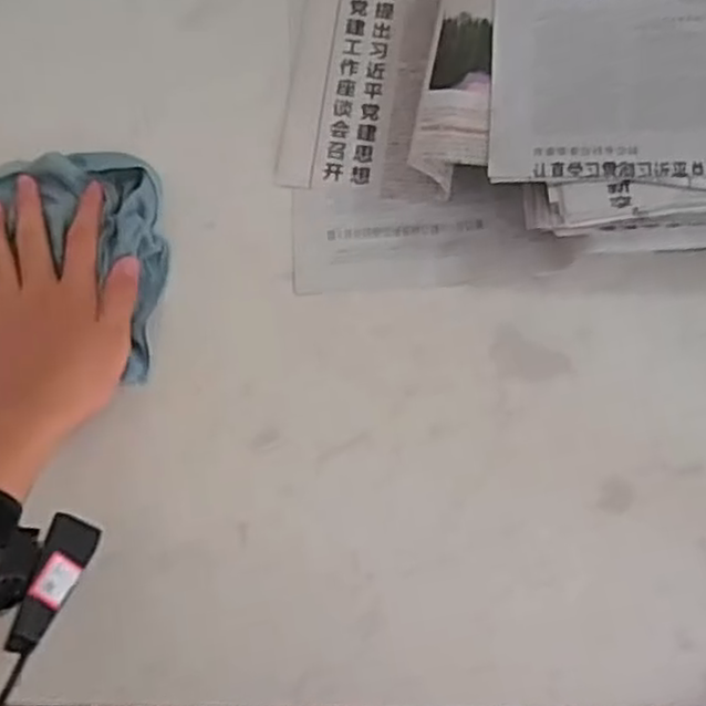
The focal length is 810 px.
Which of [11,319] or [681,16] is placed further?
[11,319]

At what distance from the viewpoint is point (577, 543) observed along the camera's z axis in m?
0.520

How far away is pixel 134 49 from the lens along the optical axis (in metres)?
0.628

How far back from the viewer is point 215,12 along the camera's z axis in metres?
0.626

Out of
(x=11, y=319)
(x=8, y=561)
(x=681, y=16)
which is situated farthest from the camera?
(x=11, y=319)

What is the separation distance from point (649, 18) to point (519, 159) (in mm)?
131

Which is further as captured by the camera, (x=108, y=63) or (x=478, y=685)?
(x=108, y=63)

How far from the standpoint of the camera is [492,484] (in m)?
0.533

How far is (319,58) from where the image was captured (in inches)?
23.49

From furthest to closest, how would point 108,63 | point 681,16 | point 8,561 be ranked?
point 108,63, point 681,16, point 8,561

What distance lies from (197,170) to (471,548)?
328mm

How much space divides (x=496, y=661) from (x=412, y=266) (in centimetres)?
26.4

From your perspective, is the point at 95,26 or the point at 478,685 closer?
the point at 478,685

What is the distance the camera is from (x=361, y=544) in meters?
0.530

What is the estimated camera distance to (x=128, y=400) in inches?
21.77

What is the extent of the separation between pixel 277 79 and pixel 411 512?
331mm

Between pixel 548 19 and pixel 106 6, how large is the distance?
0.355 m

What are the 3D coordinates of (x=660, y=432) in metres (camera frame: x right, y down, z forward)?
(0.205, 0.053, 0.526)

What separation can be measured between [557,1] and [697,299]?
22.4 centimetres

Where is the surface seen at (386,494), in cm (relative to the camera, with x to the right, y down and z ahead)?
(2.3, 9.3, 54.2)

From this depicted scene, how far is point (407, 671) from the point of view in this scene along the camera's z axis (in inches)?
19.91

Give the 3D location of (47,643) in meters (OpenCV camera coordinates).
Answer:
(-0.183, 0.174, 0.513)

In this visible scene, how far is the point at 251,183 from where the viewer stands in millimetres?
582
